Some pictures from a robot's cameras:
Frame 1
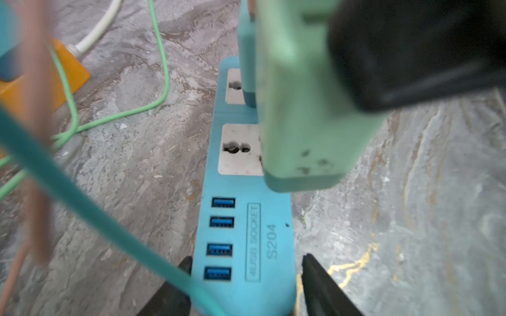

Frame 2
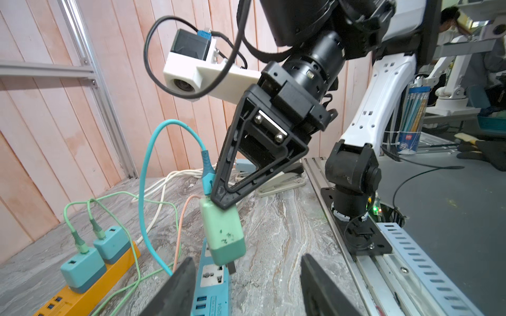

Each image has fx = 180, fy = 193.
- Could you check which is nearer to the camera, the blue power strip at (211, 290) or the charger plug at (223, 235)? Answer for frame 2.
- The charger plug.
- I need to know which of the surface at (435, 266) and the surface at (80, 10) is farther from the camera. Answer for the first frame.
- The surface at (80, 10).
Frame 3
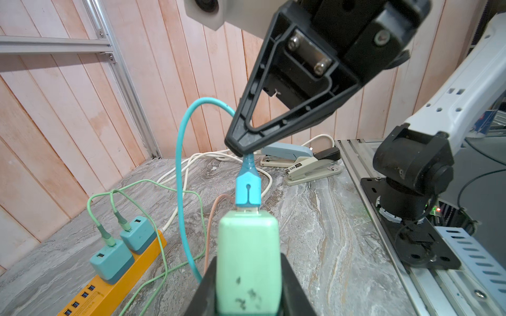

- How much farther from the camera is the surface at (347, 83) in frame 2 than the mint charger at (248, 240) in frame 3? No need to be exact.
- 50 cm.
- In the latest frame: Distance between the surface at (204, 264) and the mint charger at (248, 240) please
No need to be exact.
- Roughly 27 cm.
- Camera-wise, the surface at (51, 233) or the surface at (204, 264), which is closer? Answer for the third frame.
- The surface at (204, 264).
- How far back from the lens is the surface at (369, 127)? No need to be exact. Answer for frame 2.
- Roughly 32 cm.
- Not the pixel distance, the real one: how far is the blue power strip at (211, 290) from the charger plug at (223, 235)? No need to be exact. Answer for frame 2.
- Roughly 16 cm.
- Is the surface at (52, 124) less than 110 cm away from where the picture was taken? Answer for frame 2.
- Yes.
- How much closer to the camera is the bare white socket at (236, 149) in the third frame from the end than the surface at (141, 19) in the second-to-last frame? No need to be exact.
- 45 cm.
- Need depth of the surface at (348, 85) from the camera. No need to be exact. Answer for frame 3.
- Roughly 11 cm.
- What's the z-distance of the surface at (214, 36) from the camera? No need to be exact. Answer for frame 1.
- Roughly 20 cm.
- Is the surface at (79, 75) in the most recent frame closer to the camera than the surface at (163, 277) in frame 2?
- No.
